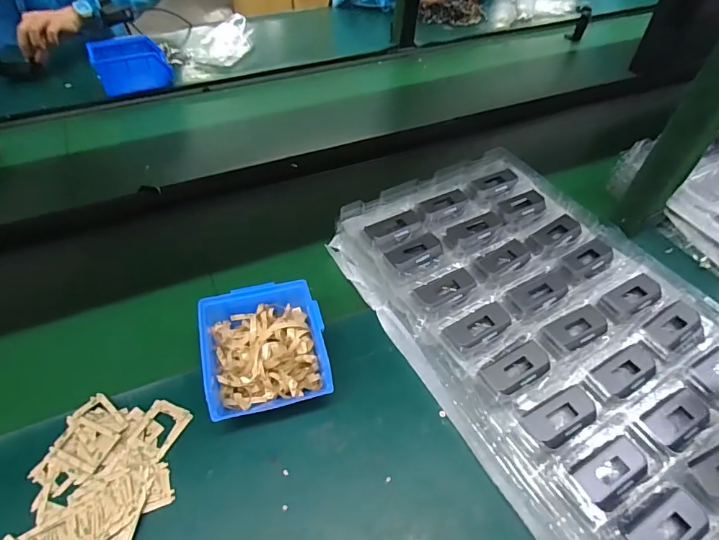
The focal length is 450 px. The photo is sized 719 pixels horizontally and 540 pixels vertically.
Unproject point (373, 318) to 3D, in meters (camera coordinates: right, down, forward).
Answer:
(0.017, 0.060, 0.554)

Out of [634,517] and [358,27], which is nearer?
[634,517]

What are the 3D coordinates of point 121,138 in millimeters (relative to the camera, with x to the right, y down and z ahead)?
(-440, -242, 821)

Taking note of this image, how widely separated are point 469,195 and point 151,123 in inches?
24.59

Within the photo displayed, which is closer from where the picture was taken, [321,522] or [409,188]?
[321,522]

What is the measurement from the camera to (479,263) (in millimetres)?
556

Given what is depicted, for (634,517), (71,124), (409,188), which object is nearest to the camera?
(634,517)

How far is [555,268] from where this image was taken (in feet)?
1.824

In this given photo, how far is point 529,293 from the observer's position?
0.532 m

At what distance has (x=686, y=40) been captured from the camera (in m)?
0.867

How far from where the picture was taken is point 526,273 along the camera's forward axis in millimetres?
551

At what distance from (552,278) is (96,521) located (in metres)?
0.534

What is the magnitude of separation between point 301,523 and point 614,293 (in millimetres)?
426

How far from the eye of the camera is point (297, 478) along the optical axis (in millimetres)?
436

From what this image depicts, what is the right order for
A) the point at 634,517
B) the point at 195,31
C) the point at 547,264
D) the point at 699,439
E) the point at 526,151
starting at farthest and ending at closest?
the point at 195,31 > the point at 526,151 > the point at 547,264 > the point at 699,439 > the point at 634,517

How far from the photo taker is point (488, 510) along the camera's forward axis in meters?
0.424

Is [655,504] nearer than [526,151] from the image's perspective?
Yes

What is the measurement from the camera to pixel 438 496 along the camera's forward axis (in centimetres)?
43.0

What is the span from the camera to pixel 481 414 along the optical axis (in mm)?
463

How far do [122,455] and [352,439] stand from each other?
0.225 m

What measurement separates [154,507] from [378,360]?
0.262 meters

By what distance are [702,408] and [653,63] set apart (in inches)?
29.69

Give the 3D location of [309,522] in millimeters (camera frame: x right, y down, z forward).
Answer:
(-46, 233, 413)
